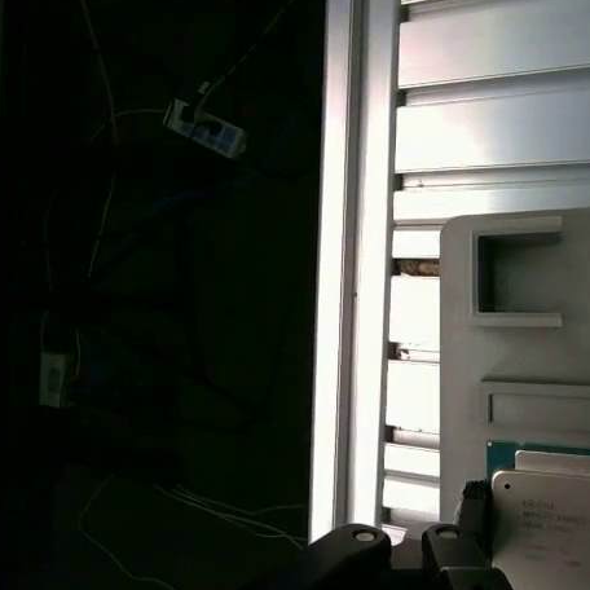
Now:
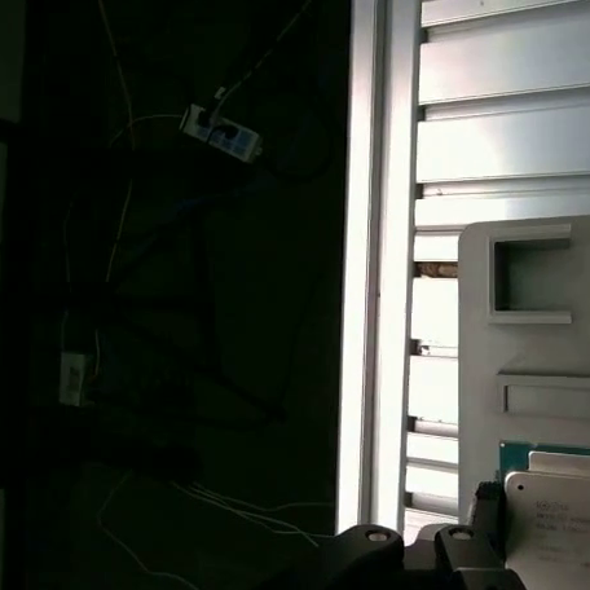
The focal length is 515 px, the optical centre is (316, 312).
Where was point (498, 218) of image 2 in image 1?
[483, 211]
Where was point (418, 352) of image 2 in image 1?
[397, 356]
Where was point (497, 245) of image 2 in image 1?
[481, 240]
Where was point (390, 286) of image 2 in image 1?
[367, 285]
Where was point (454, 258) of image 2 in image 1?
[436, 254]
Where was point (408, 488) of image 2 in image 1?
[385, 503]
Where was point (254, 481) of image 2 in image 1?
[237, 484]
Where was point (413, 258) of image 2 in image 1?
[392, 254]
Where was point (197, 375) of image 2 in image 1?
[180, 376]
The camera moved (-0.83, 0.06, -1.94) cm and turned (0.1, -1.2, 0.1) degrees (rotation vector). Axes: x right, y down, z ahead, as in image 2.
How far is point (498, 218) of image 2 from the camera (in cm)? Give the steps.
In image 1: (483, 211)
Lens distortion: small
Without the rotation = (483, 211) rotated by (-0.1, 1.2, -0.1) degrees = (495, 211)
Parallax in y = 211 - 218 = -7 px, too small to triangulate
Estimated depth ≈ 23.6 cm
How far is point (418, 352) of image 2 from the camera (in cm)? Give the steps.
In image 1: (397, 356)
Lens distortion: small
Without the rotation = (397, 356) rotated by (-0.1, 1.2, -0.1) degrees = (408, 357)
Parallax in x = 408 - 418 = -10 px
Pixels from centre = 408 - 316 = 92 px
Depth = (focal length × move right - pixels from centre × move ahead) / parallax = (515 × (-0.83) - 92 × (-1.94)) / (-10) = (-427.45 - (-178.48)) / (-10) = -248.97 / (-10) = 24.9 cm
